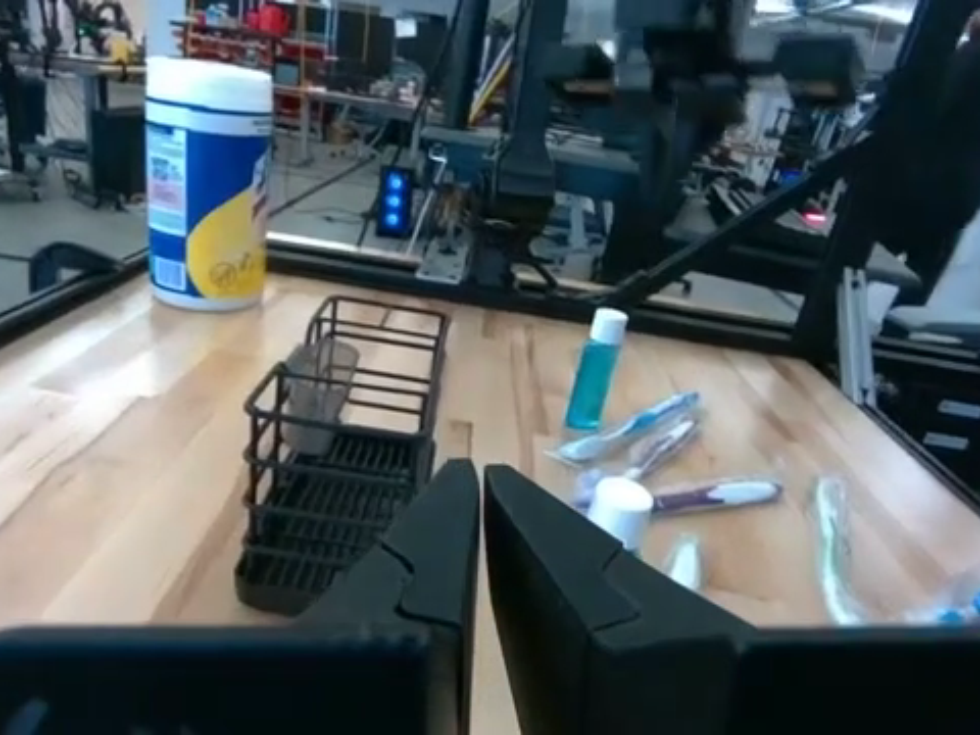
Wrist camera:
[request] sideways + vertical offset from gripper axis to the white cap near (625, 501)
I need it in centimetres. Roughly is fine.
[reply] 7 to the right and 8 down
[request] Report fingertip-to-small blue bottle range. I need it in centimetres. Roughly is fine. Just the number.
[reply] 41
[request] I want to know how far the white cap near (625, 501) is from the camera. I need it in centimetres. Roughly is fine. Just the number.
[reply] 27
